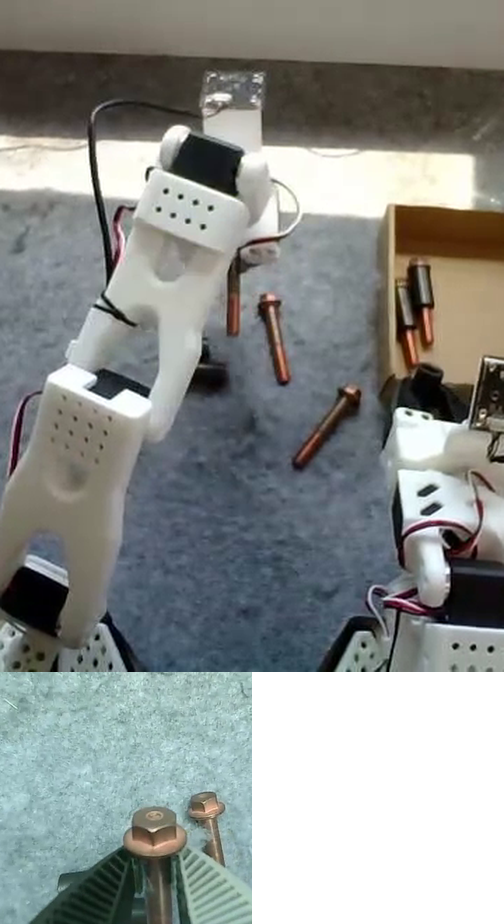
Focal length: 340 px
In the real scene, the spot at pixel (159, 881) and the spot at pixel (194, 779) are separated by 8.6 cm, point to point.
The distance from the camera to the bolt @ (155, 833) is 10.5 cm.
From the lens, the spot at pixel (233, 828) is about 18.9 cm away.
